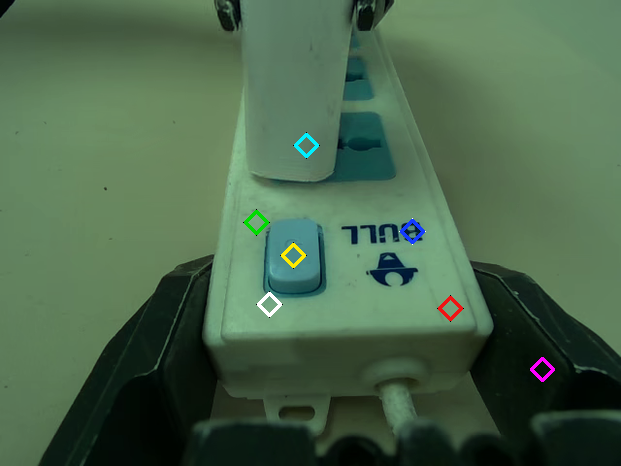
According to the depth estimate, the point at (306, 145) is 0.087 m from the camera.
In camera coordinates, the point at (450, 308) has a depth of 0.072 m.
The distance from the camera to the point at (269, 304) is 0.073 m.
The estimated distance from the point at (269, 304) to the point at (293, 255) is 0.011 m.
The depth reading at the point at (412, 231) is 0.084 m.
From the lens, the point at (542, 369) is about 0.062 m away.
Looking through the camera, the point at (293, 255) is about 0.077 m away.
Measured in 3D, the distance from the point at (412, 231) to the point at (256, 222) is 0.034 m.
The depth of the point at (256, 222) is 0.086 m.
